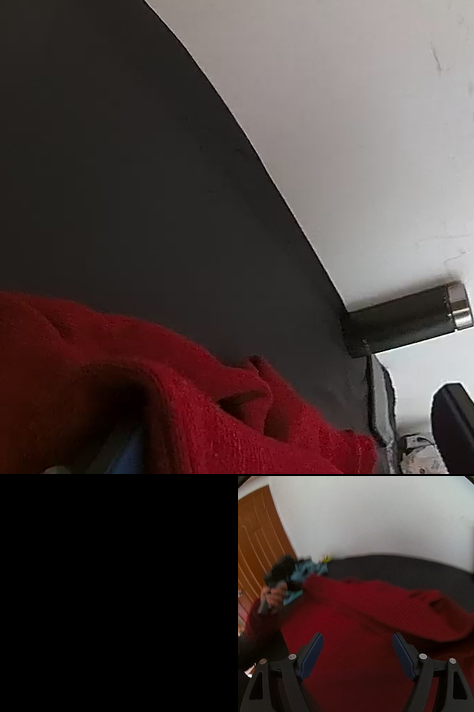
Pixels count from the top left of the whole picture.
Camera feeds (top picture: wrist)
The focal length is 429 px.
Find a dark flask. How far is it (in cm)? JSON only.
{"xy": [404, 317], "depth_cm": 57.7}
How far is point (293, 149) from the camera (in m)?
0.388
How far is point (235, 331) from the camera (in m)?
0.305
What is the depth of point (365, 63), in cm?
31.3
